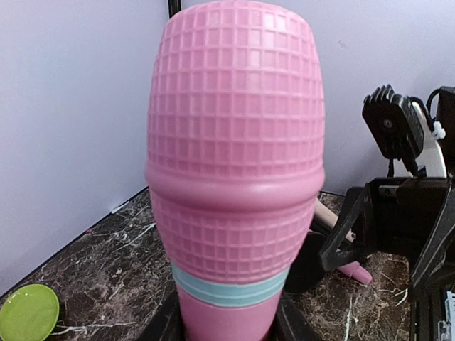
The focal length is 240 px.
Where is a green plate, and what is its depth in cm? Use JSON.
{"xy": [29, 312], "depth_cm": 30.5}
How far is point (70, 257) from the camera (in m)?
0.45
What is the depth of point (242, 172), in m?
0.05
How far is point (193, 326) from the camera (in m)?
0.07
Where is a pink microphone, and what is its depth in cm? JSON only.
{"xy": [234, 173], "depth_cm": 4.7}
